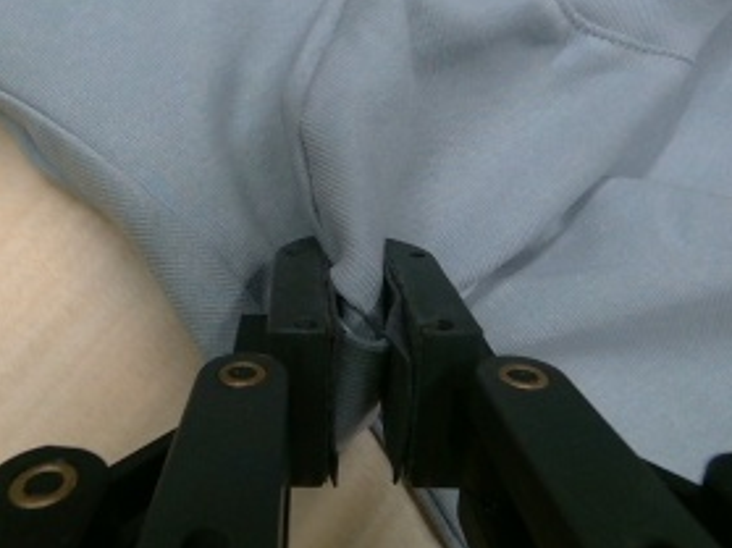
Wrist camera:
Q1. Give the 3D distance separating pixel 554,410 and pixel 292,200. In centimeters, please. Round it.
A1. 6 cm.

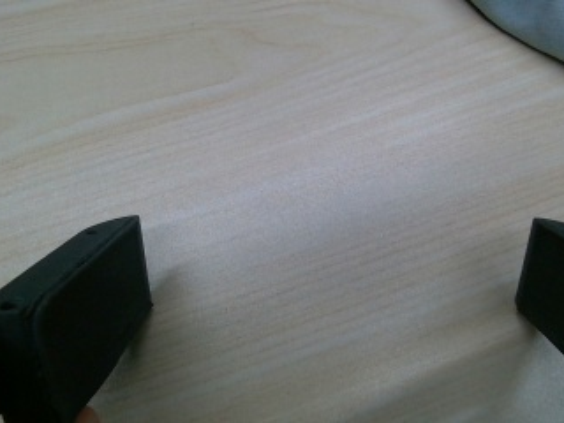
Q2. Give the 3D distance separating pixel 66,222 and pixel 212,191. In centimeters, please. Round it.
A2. 4 cm.

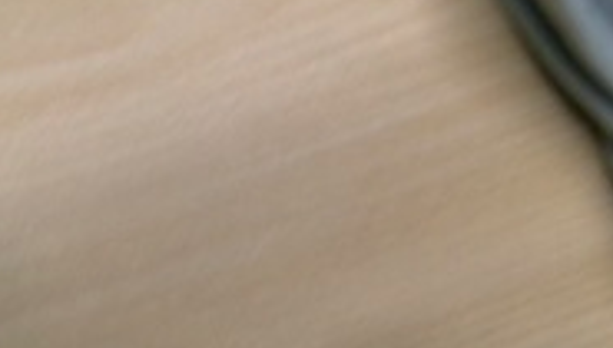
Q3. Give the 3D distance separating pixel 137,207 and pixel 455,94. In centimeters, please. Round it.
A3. 7 cm.

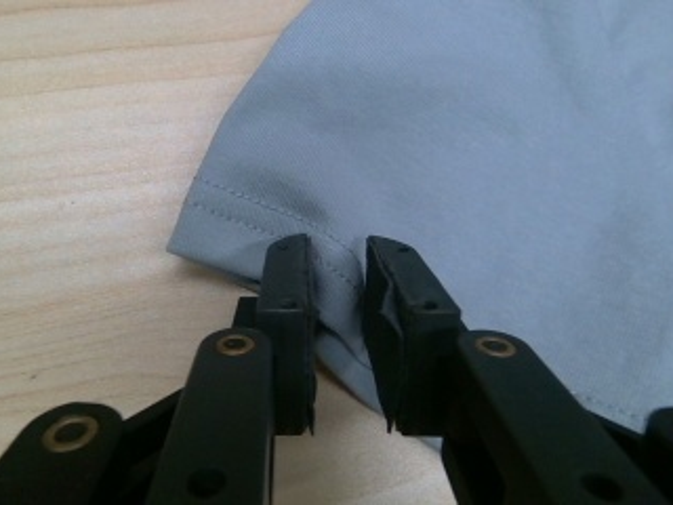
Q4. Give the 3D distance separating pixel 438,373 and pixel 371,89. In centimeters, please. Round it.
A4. 7 cm.

